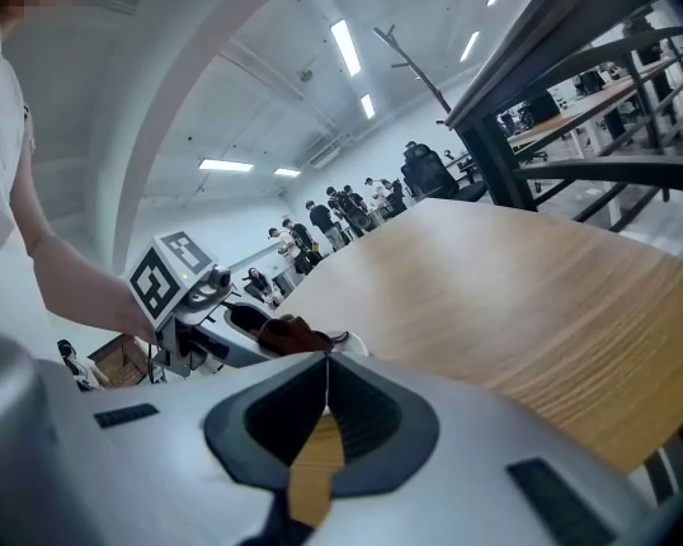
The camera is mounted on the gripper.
From the viewpoint, point column 165, row 156 is farther than point column 344, row 268 by approximately 1.09 m.
From the lens, the cloth at column 287, row 334 is about 0.19 m away.
The range offset of point column 235, row 151 beyond point column 213, row 285 is 2.68 m.
